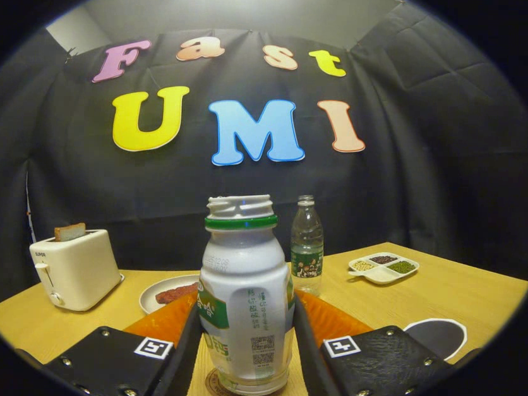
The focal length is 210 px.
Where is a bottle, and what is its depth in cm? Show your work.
Location: (306, 228)
Endpoints: (291, 245), (323, 245)
Size in pixels = 323 - 291 = 32 px
Real size ≈ 5.0 cm
Depth = focal length · real size / size in pixels = 210 · 5.0 / 32 = 32.8 cm
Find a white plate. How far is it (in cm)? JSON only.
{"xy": [171, 283], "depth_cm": 34.5}
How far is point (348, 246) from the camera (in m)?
0.75
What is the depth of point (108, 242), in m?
0.40
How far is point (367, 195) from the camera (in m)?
0.76
